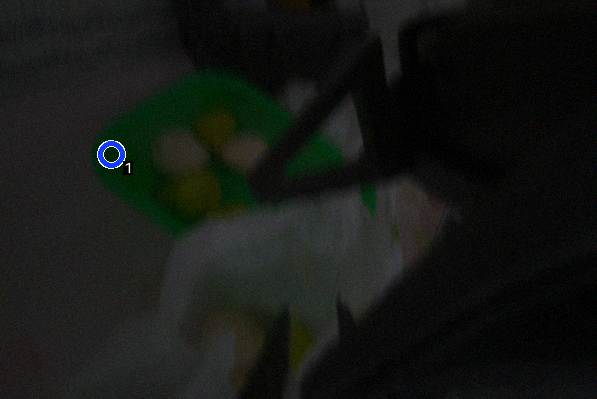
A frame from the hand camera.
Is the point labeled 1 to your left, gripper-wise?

yes

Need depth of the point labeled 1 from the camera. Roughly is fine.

around 306 mm

